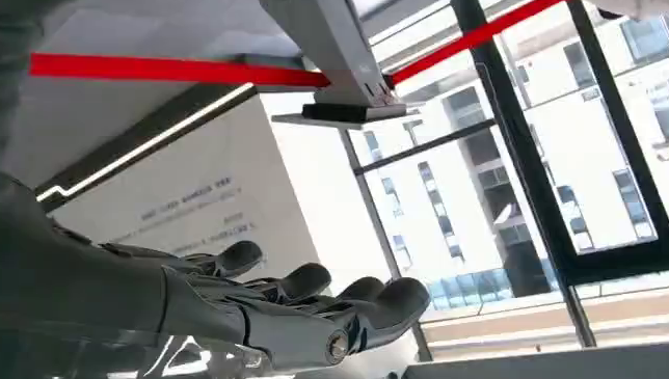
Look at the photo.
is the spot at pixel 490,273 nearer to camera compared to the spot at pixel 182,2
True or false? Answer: false
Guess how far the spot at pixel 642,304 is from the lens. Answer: 3.36 meters
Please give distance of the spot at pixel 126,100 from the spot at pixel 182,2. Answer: 1.33 meters
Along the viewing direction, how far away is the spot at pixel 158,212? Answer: 4.01 meters
